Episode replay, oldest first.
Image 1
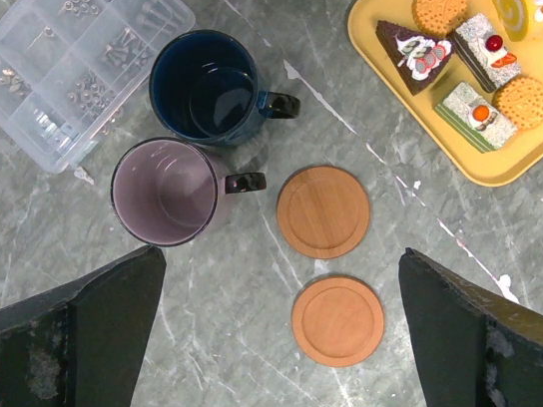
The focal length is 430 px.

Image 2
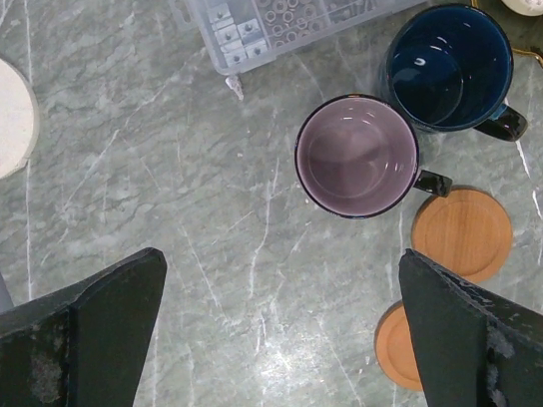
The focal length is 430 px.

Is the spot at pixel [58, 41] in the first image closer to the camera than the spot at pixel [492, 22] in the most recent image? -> No
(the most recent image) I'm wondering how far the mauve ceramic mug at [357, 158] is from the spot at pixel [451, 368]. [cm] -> 30.1cm
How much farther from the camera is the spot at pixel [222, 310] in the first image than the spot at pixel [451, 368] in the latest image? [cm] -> 34.2cm
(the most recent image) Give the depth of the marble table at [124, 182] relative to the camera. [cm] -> 41.2cm
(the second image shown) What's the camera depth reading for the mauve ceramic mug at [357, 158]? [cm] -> 38.5cm
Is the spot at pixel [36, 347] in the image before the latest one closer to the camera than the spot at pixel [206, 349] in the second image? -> Yes
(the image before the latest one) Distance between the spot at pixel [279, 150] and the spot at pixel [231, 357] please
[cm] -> 21.5cm
